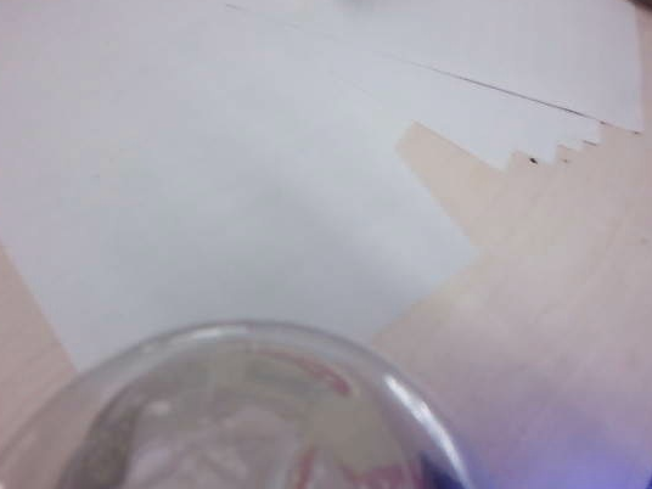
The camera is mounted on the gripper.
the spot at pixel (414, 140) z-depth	345 millimetres
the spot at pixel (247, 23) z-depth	354 millimetres
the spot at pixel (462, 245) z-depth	322 millimetres
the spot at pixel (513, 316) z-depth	311 millimetres
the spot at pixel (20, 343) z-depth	254 millimetres
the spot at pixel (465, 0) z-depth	402 millimetres
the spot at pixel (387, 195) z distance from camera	325 millimetres
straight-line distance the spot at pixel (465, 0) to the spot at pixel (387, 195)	180 millimetres
